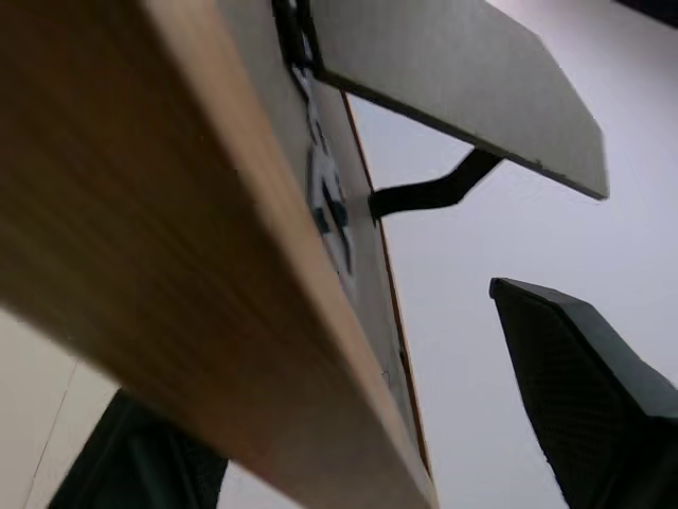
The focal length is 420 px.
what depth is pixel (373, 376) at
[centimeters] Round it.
around 7 cm
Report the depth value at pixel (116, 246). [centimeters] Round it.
around 4 cm
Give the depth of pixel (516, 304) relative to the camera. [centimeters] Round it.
around 9 cm
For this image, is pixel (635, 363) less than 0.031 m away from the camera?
no
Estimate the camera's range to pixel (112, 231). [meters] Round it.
around 0.04 m
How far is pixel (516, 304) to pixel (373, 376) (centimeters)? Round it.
around 4 cm
